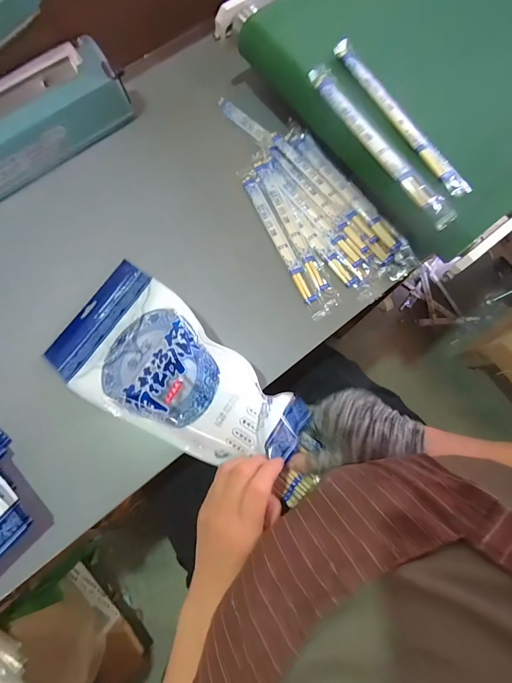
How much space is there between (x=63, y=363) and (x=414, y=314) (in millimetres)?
944

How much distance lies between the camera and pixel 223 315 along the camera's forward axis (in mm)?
610

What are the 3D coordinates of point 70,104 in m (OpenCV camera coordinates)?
(-0.228, -0.292, 0.407)

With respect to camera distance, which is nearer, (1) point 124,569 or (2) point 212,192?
(2) point 212,192

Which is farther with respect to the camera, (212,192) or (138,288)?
(212,192)

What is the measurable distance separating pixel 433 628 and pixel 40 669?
2.569 ft

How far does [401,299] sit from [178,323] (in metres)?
0.88

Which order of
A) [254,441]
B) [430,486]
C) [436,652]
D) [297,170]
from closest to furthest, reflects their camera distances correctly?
[436,652]
[430,486]
[254,441]
[297,170]

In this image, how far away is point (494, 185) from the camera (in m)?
0.55

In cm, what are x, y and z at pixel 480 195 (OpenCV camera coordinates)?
(39.1, -25.4, 57.6)

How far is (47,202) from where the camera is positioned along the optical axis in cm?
47.9

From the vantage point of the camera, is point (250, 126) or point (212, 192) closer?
point (250, 126)

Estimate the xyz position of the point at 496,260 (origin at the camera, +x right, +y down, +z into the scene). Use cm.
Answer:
(68.4, -23.2, 94.4)

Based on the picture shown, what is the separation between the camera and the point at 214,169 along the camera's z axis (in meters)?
0.55

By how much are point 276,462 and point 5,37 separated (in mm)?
522

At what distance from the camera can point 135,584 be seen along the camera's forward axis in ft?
2.79

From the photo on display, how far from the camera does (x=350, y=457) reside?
31.0 centimetres

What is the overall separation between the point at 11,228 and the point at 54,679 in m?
0.78

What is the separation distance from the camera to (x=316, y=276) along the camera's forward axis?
0.42 meters

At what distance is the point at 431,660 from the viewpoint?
0.522 ft

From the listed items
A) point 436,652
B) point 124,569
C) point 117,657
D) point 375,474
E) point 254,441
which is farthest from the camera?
point 124,569

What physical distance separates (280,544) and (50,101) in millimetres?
534

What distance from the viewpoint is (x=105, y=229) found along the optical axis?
1.739ft
